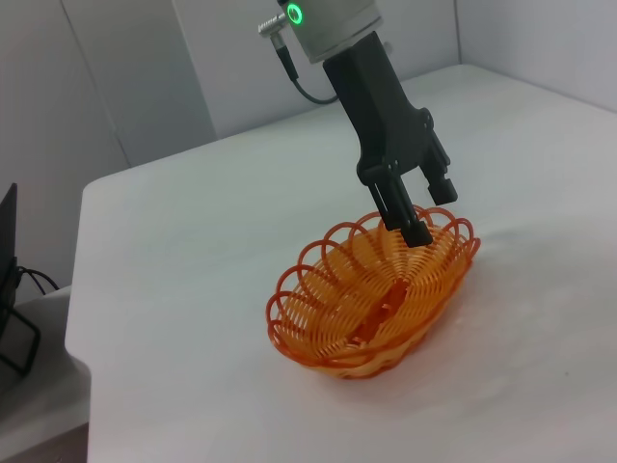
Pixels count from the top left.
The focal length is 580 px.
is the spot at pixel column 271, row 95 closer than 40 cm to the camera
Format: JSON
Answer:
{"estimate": false}
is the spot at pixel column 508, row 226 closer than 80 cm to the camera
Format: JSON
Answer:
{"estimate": true}
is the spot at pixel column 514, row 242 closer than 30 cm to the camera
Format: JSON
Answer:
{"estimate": false}
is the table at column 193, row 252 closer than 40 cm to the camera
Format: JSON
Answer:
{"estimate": false}
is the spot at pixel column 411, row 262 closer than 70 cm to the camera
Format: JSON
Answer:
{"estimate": true}
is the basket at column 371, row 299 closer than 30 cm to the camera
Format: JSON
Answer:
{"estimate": false}
